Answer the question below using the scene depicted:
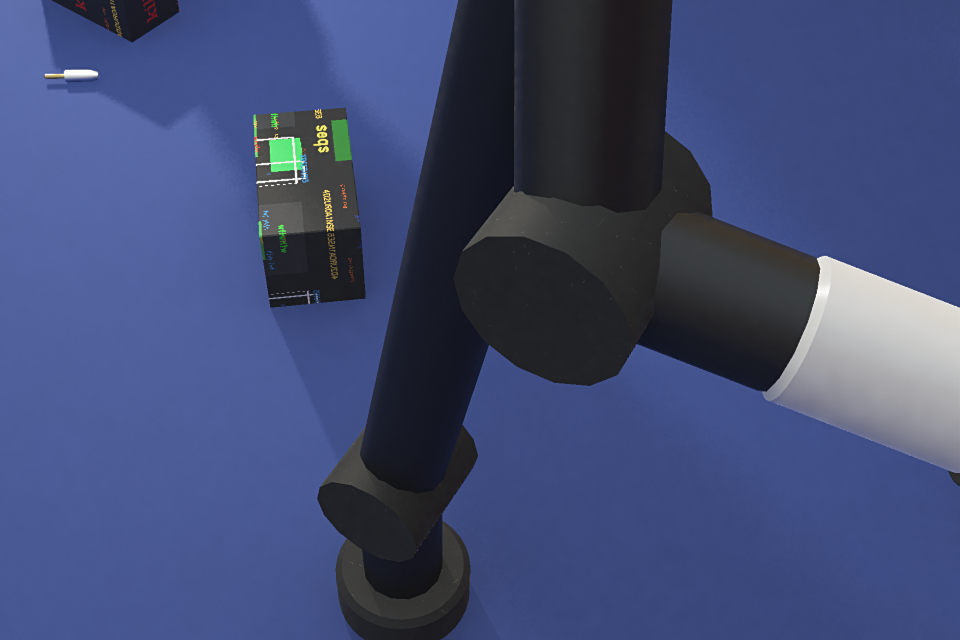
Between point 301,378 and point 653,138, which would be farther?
point 301,378

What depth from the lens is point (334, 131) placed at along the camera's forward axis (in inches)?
37.07

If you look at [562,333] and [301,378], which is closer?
[562,333]

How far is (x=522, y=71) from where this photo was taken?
1.219 feet

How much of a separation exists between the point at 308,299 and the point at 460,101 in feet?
1.671

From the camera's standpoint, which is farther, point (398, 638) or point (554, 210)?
point (398, 638)

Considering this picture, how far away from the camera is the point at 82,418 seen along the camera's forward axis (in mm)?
853

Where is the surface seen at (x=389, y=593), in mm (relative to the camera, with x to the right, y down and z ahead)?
(-52, 159, 725)

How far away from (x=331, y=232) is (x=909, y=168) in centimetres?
49.5

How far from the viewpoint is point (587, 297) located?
0.370m

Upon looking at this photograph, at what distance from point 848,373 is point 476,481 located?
46.7cm

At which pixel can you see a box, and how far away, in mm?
(308, 208), 886 mm

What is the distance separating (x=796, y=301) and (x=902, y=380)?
0.040m

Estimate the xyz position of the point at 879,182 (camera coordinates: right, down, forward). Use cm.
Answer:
(32.9, -11.3, 102.8)

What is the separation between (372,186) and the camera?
3.320 ft

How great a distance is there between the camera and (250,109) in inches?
42.22

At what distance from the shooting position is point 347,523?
0.667 meters

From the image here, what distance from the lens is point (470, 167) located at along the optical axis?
448 millimetres
